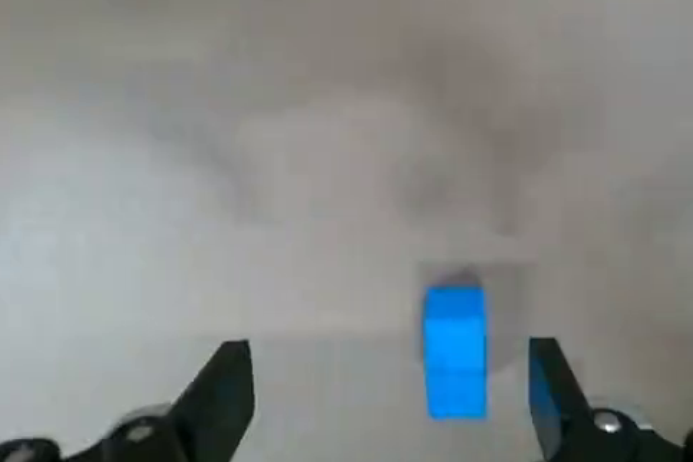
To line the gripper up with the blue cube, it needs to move 0.02 m right.
